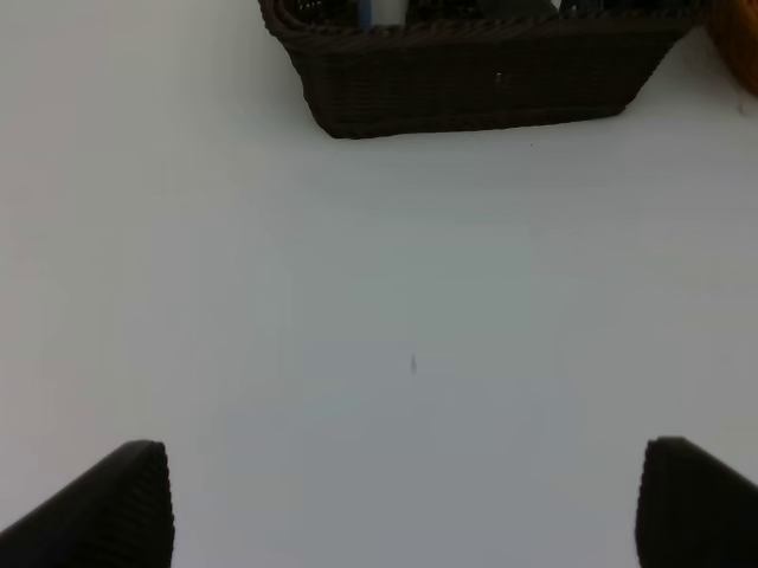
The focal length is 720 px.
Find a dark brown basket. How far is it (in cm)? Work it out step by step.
Location: (458, 71)
Edge pixels: (296, 69), (654, 69)
Span in pixels = 654 - 296 = 358 px
True span ≈ 24.9 cm
Depth = focal length * true span / span in pixels = 720 * 24.9 / 358 = 50.1 cm
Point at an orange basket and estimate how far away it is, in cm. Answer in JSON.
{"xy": [732, 26], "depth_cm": 57.5}
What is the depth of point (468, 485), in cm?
38.3
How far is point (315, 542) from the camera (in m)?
0.363
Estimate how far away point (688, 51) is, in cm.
60.9
